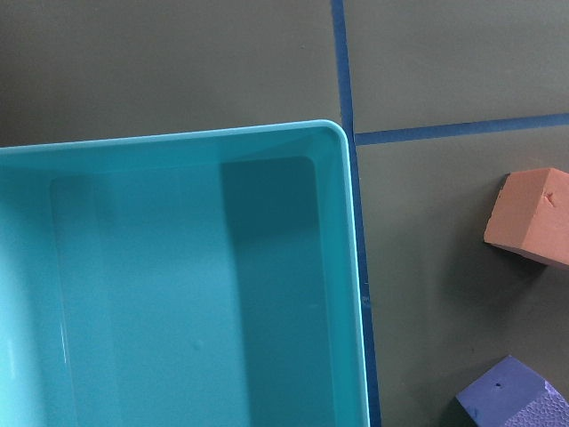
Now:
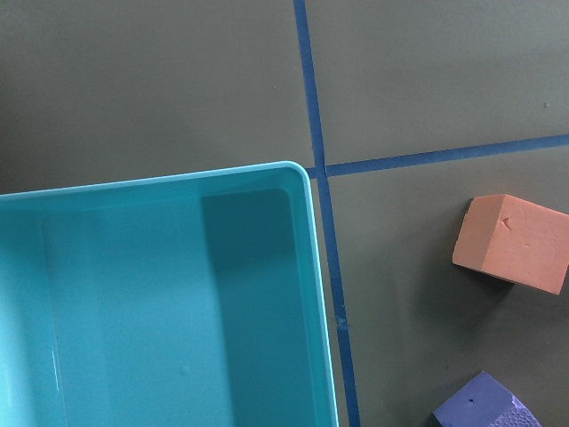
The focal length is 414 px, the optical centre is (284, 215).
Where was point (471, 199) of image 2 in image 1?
[507, 175]
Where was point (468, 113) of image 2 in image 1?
[508, 82]
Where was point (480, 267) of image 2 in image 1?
[520, 245]
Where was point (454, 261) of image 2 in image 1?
[487, 240]
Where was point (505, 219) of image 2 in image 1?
[549, 194]
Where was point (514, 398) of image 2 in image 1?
[546, 383]
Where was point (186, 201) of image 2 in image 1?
[204, 167]
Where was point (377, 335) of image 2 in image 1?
[401, 315]
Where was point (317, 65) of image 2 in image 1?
[349, 24]
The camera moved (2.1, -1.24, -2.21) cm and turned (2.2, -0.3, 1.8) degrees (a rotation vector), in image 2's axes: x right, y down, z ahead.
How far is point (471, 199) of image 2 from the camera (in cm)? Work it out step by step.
Match in image 1: (507, 175)
Lens distortion: small
With the camera's turn undone = (507, 175) rotated by (-2.2, 0.3, -1.8) degrees = (508, 184)
Parallax in x = 508 - 471 = 37 px
Pixels from centre = 508 - 284 = 224 px
Depth = (focal length * move right - pixels from centre * move ahead) / parallax = (414 * 2.1 - 224 * (-2.21)) / 37 = (869.4 - (-495.04)) / 37 = 1364.44 / 37 = 36.9 cm
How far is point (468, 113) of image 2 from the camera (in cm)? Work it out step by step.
Match in image 1: (508, 82)
Lens distortion: small
With the camera's turn undone = (508, 82) rotated by (-2.2, 0.3, -1.8) degrees = (504, 92)
Parallax in x = 504 - 468 = 36 px
Pixels from centre = 504 - 284 = 220 px
Depth = (focal length * move right - pixels from centre * move ahead) / parallax = (414 * 2.1 - 220 * (-2.21)) / 36 = (869.4 - (-486.2)) / 36 = 1355.6 / 36 = 37.7 cm
